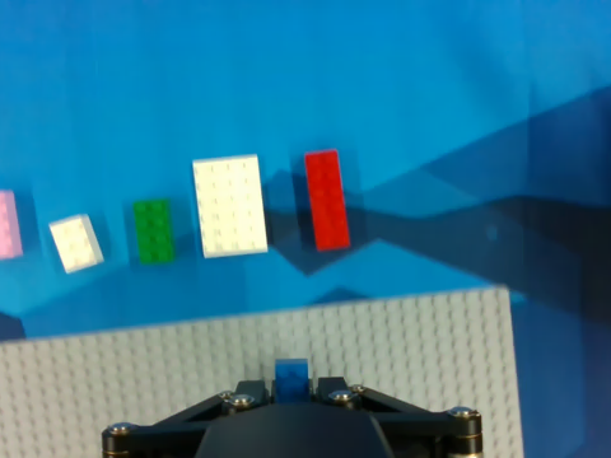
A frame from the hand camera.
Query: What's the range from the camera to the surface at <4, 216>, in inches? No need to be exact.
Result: 11
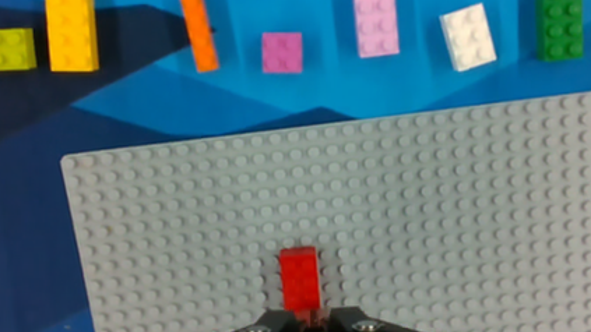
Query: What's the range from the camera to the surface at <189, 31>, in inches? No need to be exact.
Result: 10
